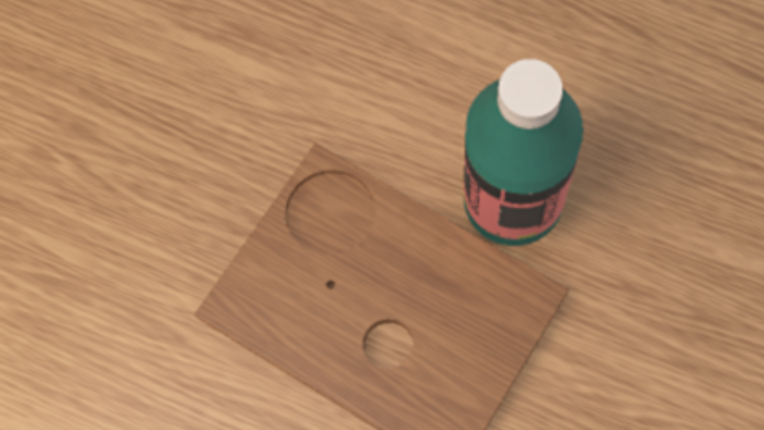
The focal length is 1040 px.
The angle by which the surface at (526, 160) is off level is 59°.
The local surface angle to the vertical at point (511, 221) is 0°.
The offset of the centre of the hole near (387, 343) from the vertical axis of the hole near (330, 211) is 8.8 cm.
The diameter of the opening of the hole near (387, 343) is 2.9 cm.
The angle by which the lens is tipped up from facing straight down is 20°.
